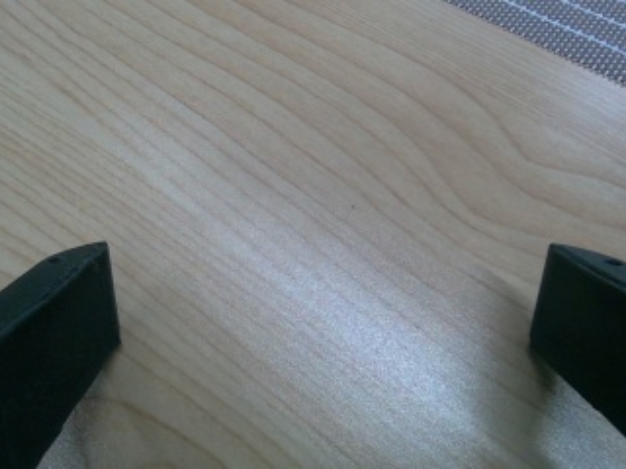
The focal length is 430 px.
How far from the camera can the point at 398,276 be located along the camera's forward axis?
104 millimetres

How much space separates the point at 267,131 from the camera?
0.398ft

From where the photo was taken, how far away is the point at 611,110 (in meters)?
0.131

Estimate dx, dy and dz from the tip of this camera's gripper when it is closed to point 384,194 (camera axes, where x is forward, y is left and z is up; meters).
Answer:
(0.001, -0.018, 0.017)

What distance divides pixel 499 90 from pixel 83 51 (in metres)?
0.132

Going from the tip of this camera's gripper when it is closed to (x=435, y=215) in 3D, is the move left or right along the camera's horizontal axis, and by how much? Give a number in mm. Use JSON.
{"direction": "right", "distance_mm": 30}

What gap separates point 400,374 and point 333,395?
0.015 metres

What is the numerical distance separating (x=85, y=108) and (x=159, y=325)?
72mm

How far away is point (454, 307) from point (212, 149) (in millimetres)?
75

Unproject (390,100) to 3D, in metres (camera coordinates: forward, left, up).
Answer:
(0.129, -0.023, 0.040)

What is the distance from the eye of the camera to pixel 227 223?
0.352 feet

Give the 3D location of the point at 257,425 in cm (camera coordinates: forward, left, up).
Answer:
(8.7, 1.2, -3.9)

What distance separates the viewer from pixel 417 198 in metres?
0.114

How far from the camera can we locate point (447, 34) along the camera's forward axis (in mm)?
143

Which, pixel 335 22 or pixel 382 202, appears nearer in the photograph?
pixel 382 202

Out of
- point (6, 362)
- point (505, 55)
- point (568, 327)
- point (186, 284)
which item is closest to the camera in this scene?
point (6, 362)

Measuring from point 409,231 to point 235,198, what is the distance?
0.046 metres

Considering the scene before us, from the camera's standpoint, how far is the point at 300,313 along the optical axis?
9.8cm

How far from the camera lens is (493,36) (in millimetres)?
144

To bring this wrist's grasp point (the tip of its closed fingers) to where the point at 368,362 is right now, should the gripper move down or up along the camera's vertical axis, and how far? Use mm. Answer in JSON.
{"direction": "down", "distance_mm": 22}

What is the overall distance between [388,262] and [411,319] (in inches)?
0.58

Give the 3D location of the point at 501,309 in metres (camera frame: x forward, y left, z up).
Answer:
(0.101, -0.044, -0.017)

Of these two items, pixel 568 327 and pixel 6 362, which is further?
pixel 568 327

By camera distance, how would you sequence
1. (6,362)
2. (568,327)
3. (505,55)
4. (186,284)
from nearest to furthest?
(6,362)
(568,327)
(186,284)
(505,55)

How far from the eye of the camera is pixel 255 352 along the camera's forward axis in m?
0.093

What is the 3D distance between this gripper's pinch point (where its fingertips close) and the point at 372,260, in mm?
15

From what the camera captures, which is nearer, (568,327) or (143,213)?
(568,327)
